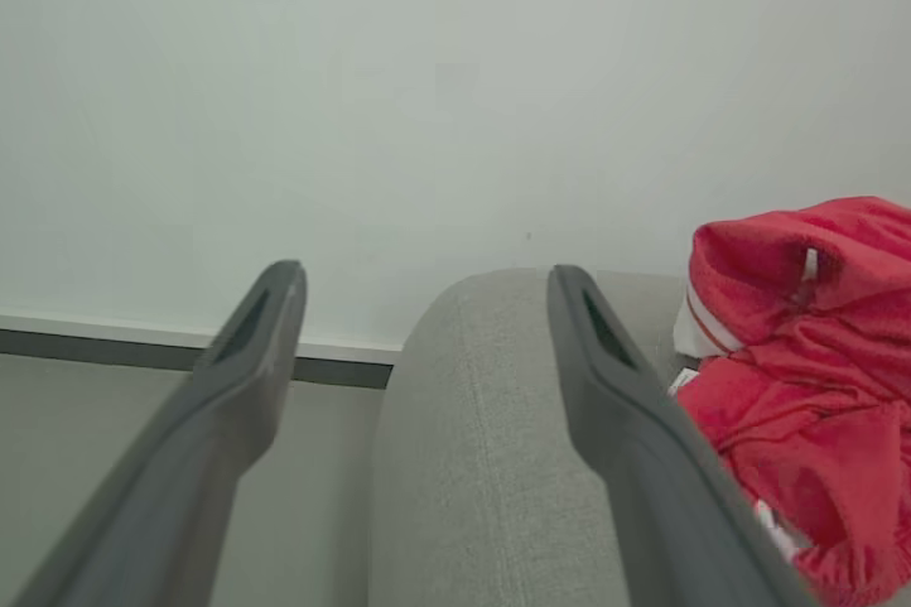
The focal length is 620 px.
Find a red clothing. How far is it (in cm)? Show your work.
Pixel: (875, 398)
Opposite edges: (835, 200), (905, 581)
Size in pixels = sqrt((905 - 835)^2 + (581 - 200)^2) = 387 px
Real size ≈ 17.7 cm
Depth = focal length * real size / size in pixels = 620 * 17.7 / 387 = 28.4 cm
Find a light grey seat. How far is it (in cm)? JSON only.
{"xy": [493, 533], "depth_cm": 30.0}
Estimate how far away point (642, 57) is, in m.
0.67
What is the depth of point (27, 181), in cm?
69.7
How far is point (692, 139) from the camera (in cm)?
71.6
